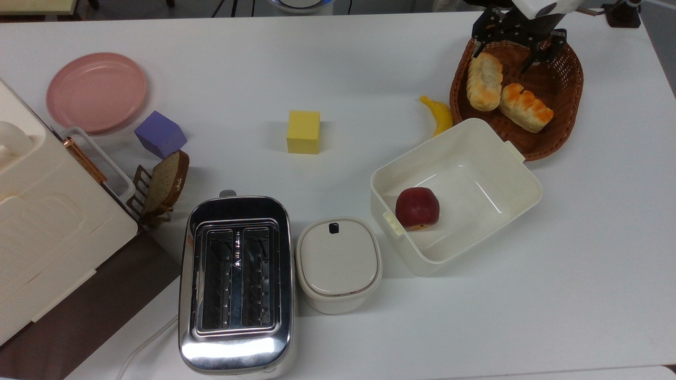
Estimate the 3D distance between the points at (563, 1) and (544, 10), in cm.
3.0
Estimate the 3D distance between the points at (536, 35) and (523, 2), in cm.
13.4
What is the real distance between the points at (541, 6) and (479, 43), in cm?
17.8
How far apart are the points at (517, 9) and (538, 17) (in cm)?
4.0
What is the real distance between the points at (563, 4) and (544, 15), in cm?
3.8
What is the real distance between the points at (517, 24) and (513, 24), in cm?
0.7
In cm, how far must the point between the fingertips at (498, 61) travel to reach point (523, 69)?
4.6
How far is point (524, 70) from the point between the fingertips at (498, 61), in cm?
4.9
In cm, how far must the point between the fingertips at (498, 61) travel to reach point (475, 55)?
4.9
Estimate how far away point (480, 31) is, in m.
0.811
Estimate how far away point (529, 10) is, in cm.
67.5
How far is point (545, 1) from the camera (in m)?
0.667
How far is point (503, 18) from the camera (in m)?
0.785
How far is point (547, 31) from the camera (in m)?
0.754
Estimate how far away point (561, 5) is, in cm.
68.6
